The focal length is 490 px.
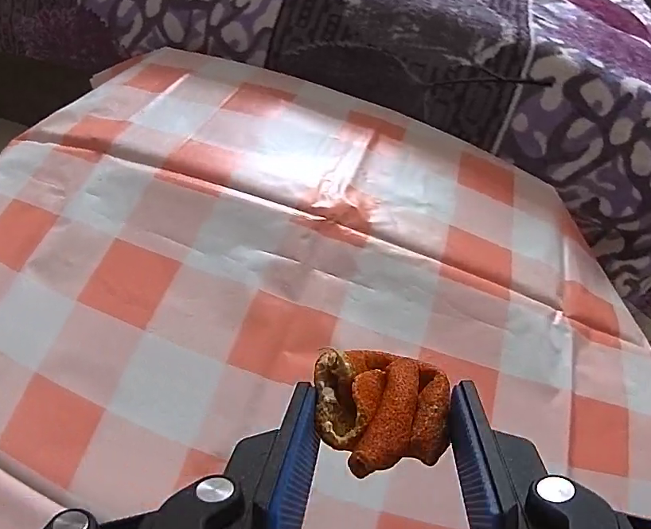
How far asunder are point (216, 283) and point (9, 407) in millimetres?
162

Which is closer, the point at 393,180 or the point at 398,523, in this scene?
the point at 398,523

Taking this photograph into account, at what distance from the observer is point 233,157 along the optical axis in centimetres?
38.3

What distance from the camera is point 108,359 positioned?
0.915 ft

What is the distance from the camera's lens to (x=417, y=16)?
1.462ft

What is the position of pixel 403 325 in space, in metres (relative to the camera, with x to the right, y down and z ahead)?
(0.051, 0.041, 0.320)

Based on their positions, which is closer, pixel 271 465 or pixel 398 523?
pixel 271 465

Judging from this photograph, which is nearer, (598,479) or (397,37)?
(598,479)

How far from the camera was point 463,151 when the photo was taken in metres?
0.45

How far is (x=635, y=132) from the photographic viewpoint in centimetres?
42.5

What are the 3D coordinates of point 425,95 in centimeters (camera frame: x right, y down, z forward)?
(9.8, -17.3, 47.0)

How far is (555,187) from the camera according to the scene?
471mm

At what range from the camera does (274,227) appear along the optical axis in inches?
13.60

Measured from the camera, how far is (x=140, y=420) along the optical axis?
0.26 meters

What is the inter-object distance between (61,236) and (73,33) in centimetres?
39.1

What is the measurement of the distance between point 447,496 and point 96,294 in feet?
0.83

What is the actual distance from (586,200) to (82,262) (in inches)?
18.92

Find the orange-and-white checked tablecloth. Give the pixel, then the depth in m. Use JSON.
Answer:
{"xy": [142, 293], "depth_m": 0.309}
